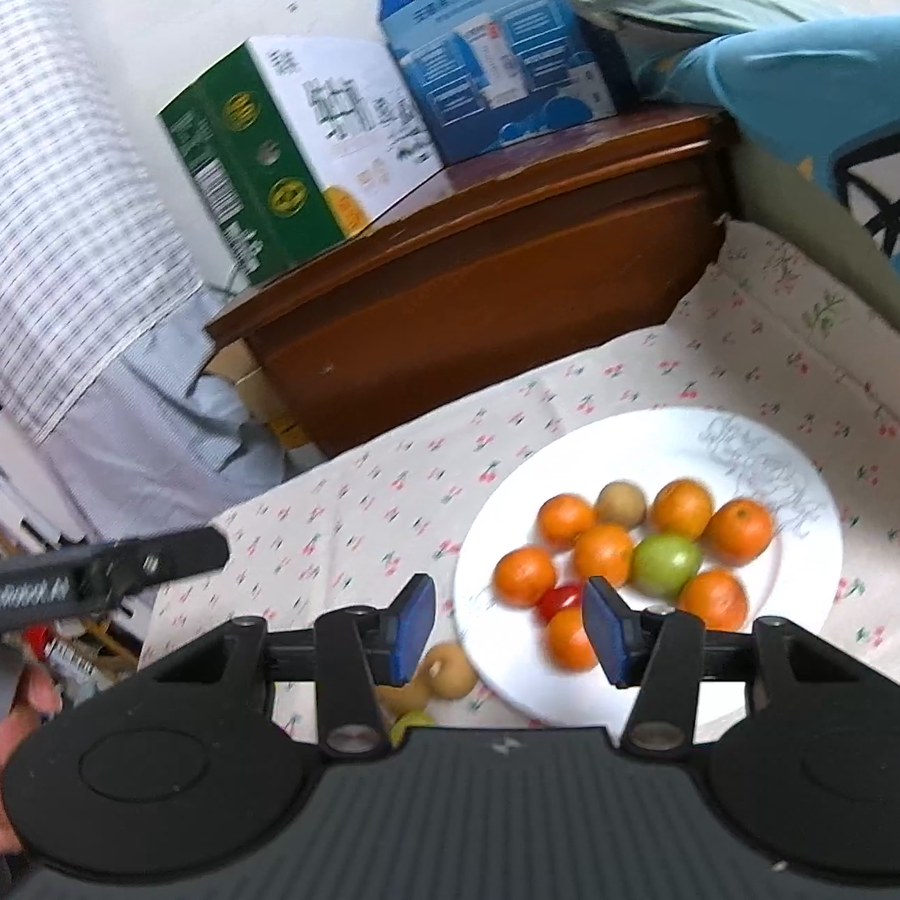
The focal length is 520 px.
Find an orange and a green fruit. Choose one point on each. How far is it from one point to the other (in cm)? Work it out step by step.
Orange: at (740, 532), depth: about 22.2 cm
Green fruit: at (667, 561), depth: about 22.5 cm
Gap in the image plane: about 3.7 cm
Depth gap = 22.5 - 22.2 = 0.3 cm
Distance = sqrt(gap in the image plane^2 + depth gap^2) = sqrt(3.7^2 + 0.3^2) = 3.7 cm
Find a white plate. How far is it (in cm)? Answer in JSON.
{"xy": [648, 448], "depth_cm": 31.2}
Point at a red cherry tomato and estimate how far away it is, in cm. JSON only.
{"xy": [559, 598], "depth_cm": 24.4}
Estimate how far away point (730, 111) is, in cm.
27.4
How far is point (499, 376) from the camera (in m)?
0.471
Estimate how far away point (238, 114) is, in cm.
29.4
